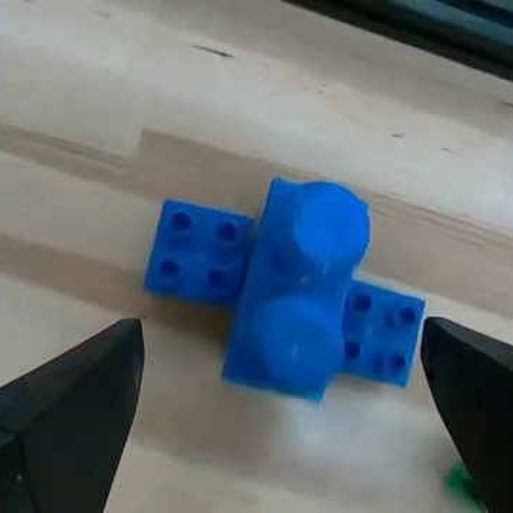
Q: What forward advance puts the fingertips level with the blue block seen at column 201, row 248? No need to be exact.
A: 2 in or so.
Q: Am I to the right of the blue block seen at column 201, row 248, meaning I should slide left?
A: Yes
